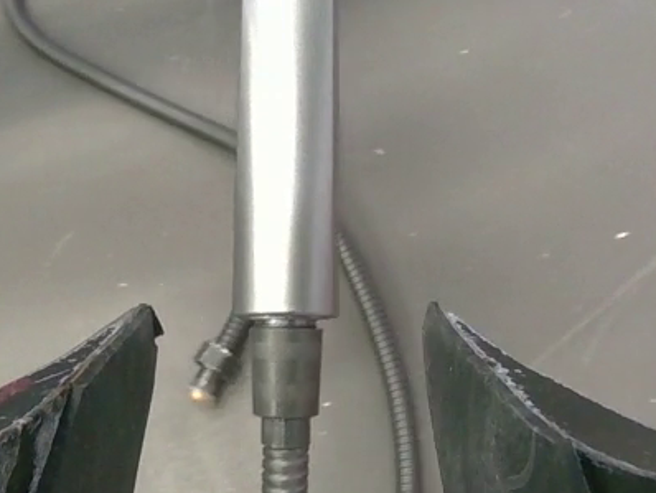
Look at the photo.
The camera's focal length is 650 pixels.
Depth reading at the surface at (114, 65)? approx. 46.1 cm
Quick one: depth of the surface at (81, 439)? approx. 9.5 cm
please estimate depth for the surface at (358, 32) approx. 47.2 cm
